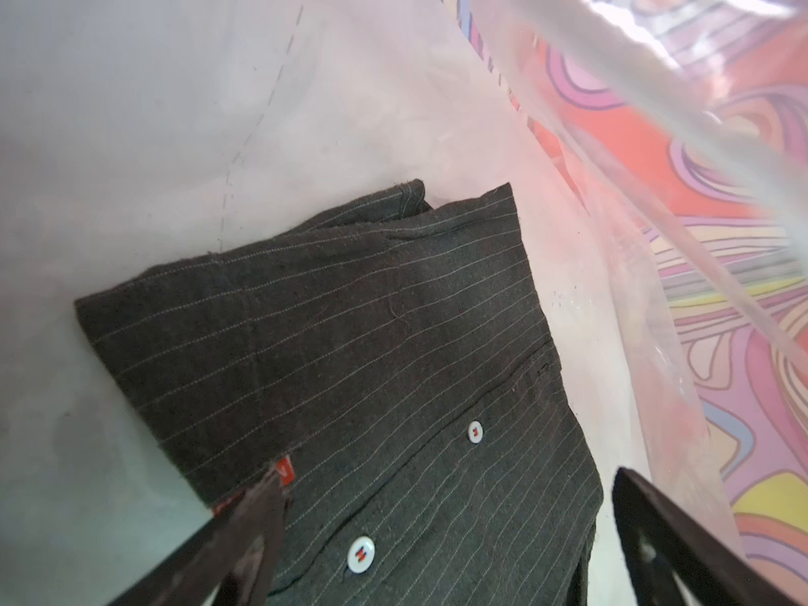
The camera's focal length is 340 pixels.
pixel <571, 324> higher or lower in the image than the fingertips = higher
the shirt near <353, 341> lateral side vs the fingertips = left
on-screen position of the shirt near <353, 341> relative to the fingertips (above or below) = above
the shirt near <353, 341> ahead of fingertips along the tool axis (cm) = 6.7
